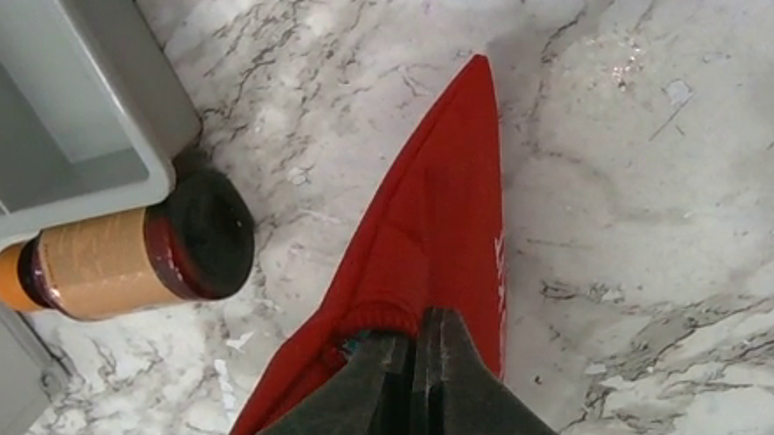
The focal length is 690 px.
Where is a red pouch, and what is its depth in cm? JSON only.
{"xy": [427, 241], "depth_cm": 17.5}
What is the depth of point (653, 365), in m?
0.26
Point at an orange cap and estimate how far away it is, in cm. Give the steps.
Pixel: (6, 279)
Edges: (4, 249), (21, 311)
Size in pixels = √((21 - 4)² + (311 - 249)²) = 64 px
True size ≈ 2.5 cm
Depth = focal length × true size / size in pixels = 690 × 2.5 / 64 = 27.0 cm
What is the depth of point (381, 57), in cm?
21.2
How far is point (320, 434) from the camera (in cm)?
8.1
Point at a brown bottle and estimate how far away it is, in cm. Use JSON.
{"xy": [178, 249], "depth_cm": 22.2}
